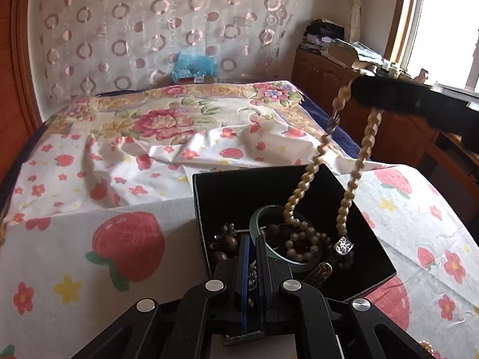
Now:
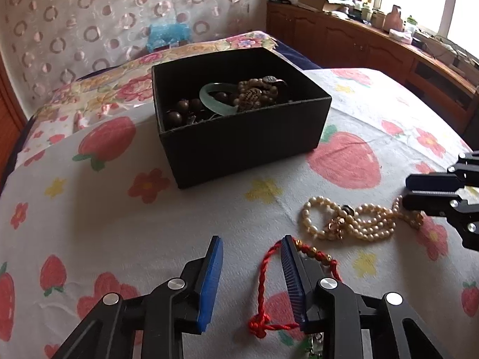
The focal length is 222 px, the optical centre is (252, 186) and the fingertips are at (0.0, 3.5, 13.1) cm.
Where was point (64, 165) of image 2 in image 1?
[76, 260]
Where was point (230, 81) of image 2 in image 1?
[276, 202]
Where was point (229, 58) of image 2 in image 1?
[276, 176]
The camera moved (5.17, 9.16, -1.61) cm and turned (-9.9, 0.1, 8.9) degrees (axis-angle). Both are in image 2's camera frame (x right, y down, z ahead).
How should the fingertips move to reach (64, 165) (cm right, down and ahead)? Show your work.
In image 1: (76, 260)
Lens distortion: too large to triangulate
Depth: about 17.9 cm
Right of the camera: about -20.9 cm
Down from the camera: about -2.3 cm
Offset = (right, down, depth) - fingertips = (-20.9, -2.3, 17.9) - (0.0, 3.5, 13.1) = (-20.9, -5.8, 4.8) cm
Is that point where the fingertips would close? no
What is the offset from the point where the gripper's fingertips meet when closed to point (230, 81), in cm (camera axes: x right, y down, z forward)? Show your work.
In image 1: (276, 202)
Lens distortion: too large to triangulate
Depth: about 23.0 cm
Right of the camera: about -2.5 cm
Down from the camera: about -11.8 cm
Offset = (right, down, depth) - fingertips = (-2.5, -11.8, 23.0) - (0.0, 3.5, 13.1) = (-2.5, -15.3, 9.9) cm
Is that point where the fingertips would close? no
